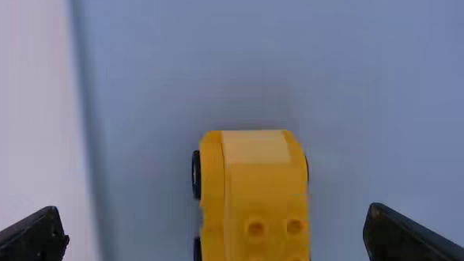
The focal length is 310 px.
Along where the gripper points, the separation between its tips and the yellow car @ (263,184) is 3.3 cm.
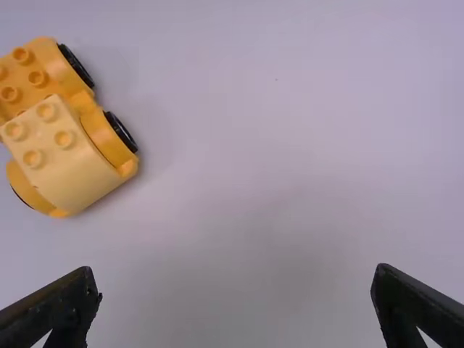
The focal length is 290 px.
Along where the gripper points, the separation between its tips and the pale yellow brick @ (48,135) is 5.7 cm.
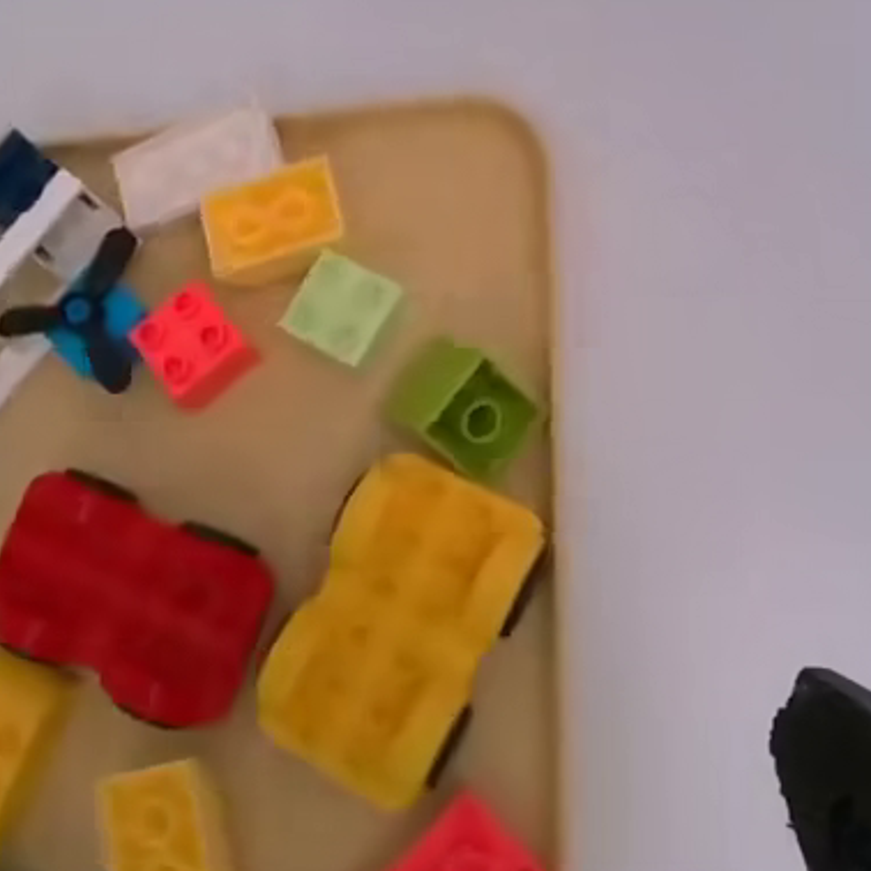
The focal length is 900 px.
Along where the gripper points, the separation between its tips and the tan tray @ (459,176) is 25.1 cm.
